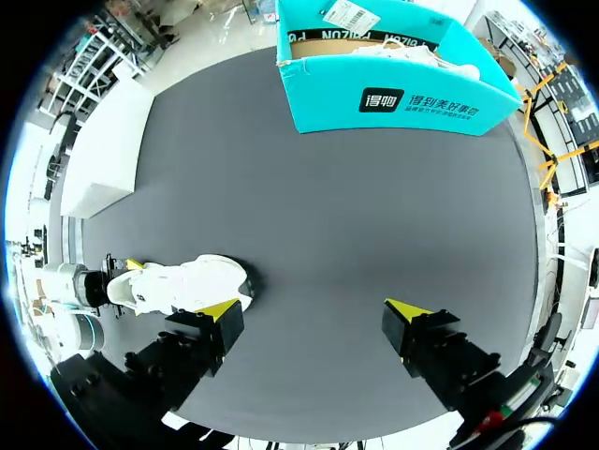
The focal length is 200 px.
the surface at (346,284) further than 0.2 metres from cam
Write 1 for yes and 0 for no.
1
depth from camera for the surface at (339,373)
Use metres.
~0.275 metres.
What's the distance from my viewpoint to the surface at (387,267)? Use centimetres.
~28.0 centimetres.
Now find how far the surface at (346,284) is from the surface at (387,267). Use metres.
~0.068 metres.
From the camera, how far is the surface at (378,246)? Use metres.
~0.282 metres.
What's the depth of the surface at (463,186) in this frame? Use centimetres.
~27.7 centimetres.
